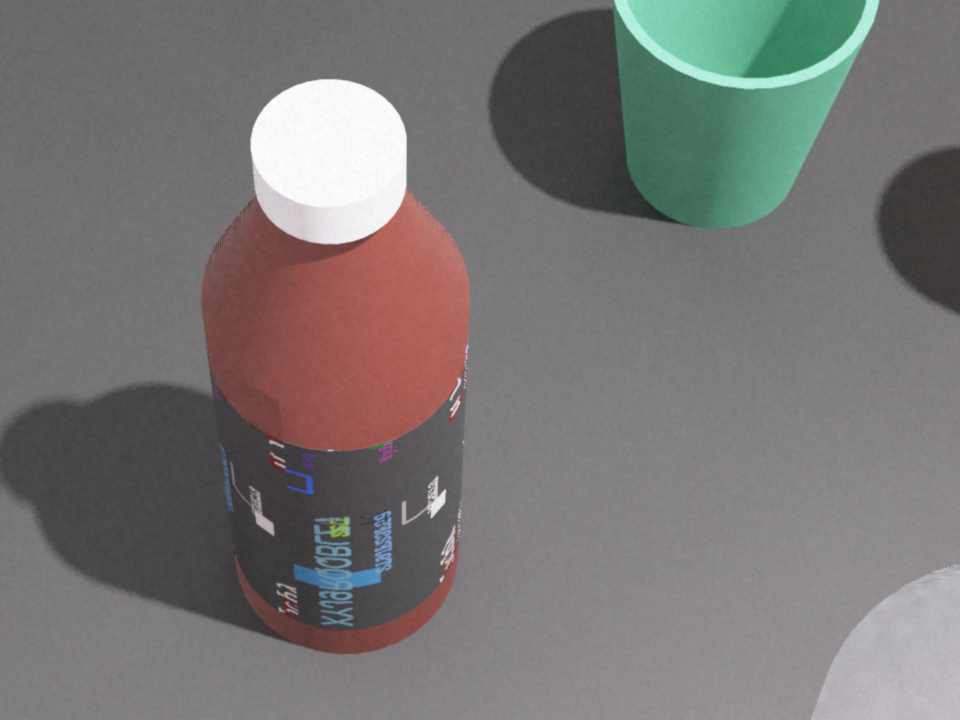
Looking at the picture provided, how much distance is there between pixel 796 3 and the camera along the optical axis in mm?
678

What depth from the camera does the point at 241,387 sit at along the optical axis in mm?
526

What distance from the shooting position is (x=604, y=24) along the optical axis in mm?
731

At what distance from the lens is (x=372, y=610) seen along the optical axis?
609mm

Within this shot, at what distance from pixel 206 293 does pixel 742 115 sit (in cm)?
17.0

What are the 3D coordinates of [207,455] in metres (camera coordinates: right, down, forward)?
(-0.071, 0.025, 0.656)

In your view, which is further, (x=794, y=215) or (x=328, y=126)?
(x=794, y=215)

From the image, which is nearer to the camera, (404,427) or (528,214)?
(404,427)

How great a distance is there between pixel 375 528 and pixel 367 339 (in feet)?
0.241

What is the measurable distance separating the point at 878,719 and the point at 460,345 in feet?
0.518

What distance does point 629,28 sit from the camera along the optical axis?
0.630m

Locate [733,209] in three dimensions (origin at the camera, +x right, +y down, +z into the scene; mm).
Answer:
(69, -41, 685)

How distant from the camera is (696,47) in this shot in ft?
2.301

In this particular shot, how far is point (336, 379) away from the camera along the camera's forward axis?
515mm

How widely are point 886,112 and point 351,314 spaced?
26.3 cm

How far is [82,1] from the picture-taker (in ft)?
2.395

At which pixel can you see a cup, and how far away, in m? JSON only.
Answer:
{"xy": [725, 123], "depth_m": 0.640}

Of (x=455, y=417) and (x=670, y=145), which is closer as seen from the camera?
(x=455, y=417)
